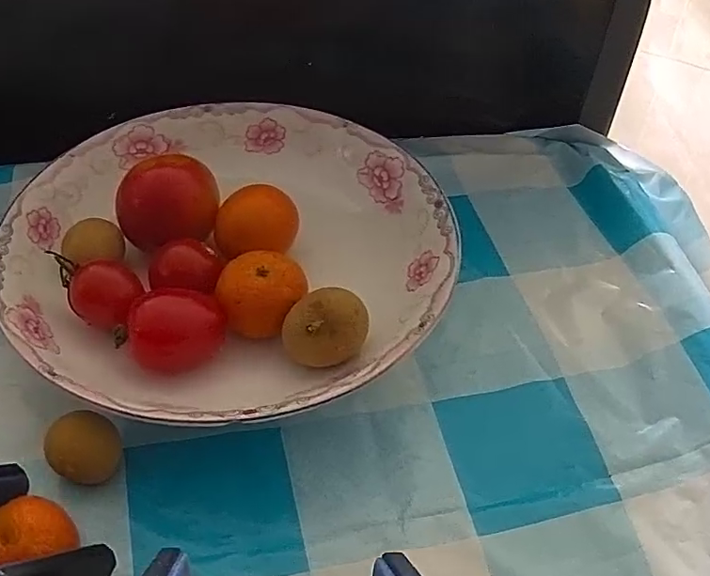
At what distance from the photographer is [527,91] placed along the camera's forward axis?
1.182 feet

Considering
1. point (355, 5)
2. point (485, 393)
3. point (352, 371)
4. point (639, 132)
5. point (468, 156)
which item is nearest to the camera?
point (352, 371)

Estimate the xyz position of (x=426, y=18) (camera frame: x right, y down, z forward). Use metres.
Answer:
(0.037, -0.133, 0.327)

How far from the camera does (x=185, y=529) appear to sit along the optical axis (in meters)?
0.21

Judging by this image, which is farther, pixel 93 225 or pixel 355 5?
pixel 355 5

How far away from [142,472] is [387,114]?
22.7 cm

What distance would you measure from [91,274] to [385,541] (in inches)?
5.50

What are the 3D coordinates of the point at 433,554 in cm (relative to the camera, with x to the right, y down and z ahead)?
(2.6, 8.4, 21.2)

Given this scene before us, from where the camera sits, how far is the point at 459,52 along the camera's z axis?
342 millimetres

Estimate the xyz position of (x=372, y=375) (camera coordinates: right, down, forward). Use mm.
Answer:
(6, 27, 217)

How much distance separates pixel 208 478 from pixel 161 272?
0.08 metres

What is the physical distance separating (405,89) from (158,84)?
12.5 centimetres

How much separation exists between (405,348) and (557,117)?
0.691 feet

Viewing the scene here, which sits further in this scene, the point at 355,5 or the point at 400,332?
the point at 355,5

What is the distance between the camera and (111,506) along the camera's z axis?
21.5 cm

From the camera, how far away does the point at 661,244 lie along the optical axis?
11.94 inches

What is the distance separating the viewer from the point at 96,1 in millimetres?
301

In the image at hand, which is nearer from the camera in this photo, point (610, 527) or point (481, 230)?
point (610, 527)

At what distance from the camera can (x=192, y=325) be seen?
0.23 m

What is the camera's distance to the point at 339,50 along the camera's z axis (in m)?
0.34

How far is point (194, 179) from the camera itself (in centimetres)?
27.0

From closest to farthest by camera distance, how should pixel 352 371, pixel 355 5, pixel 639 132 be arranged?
1. pixel 352 371
2. pixel 355 5
3. pixel 639 132
